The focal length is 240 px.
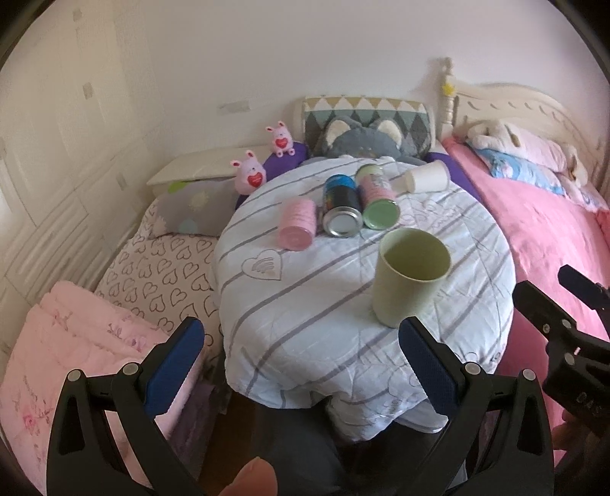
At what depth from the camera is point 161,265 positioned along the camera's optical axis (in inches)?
39.87

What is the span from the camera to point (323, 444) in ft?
1.078

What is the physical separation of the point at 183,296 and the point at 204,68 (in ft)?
4.586

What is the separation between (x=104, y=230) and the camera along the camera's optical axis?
4.362 ft

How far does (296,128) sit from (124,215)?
1505 millimetres

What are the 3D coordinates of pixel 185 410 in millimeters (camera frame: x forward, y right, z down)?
(477, -314, 434)

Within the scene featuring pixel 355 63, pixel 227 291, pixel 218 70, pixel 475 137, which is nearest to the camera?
pixel 227 291

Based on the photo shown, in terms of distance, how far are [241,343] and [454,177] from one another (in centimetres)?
94.3

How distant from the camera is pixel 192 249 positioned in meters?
1.061

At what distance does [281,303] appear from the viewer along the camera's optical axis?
1.001 feet

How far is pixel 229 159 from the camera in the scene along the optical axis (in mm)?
1342

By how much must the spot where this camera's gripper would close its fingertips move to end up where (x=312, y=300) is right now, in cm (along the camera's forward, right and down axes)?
(17.3, 1.6, 2.8)

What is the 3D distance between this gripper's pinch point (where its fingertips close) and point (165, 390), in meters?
0.083

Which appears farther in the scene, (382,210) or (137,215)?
(137,215)

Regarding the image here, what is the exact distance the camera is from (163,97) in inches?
49.25

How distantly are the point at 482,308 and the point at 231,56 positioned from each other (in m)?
1.629

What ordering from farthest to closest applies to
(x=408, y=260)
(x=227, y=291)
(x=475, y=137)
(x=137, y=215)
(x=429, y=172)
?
(x=137, y=215) → (x=475, y=137) → (x=429, y=172) → (x=227, y=291) → (x=408, y=260)

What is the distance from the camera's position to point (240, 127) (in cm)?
137.4

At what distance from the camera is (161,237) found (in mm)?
1165

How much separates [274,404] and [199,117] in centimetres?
171.7

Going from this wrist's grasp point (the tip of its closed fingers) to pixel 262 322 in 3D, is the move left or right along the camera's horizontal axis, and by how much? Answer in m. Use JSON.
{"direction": "left", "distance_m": 0.047}

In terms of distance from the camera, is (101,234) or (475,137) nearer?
(475,137)

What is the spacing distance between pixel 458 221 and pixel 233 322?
43.6 centimetres

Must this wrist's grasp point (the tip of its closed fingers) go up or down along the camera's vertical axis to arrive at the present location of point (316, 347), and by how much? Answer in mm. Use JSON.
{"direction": "down", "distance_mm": 77}

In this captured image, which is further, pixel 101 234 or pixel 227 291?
pixel 101 234

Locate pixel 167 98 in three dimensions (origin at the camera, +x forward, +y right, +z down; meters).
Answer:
(1.255, -0.977, -1.133)

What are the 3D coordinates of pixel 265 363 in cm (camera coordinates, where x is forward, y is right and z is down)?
(29.0, -4.6, 15.0)
